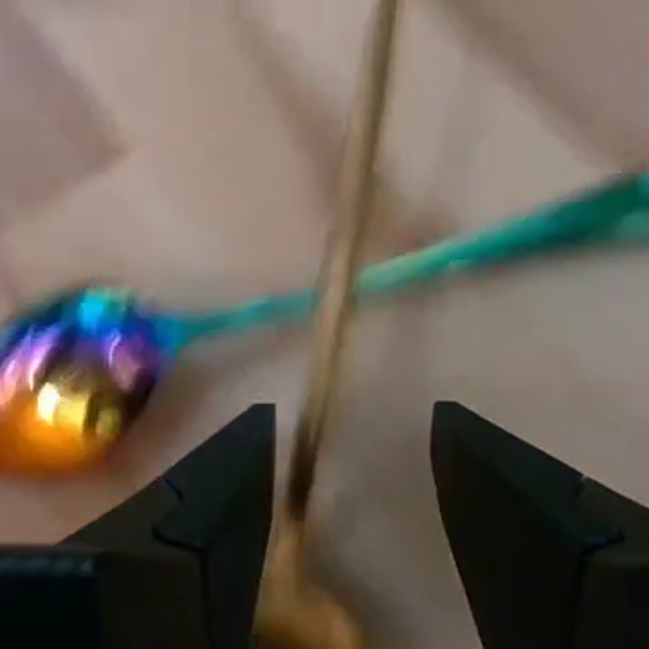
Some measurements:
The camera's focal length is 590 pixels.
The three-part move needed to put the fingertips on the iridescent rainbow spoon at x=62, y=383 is 2 in left, 1 in up and 0 in back.
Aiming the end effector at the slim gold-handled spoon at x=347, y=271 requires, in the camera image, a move up.
